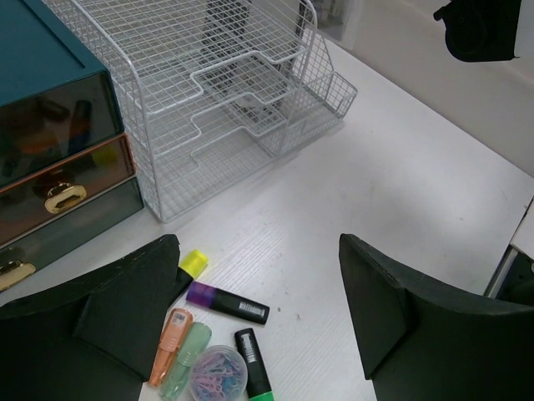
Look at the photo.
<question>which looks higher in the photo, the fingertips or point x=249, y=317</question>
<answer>the fingertips</answer>
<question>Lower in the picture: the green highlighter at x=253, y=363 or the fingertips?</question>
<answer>the green highlighter at x=253, y=363</answer>
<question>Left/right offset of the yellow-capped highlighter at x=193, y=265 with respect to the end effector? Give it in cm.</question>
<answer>9.1 cm to the left</answer>
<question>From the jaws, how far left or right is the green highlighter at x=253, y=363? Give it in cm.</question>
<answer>1.3 cm to the left</answer>
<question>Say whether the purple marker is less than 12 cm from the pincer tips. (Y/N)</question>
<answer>N</answer>
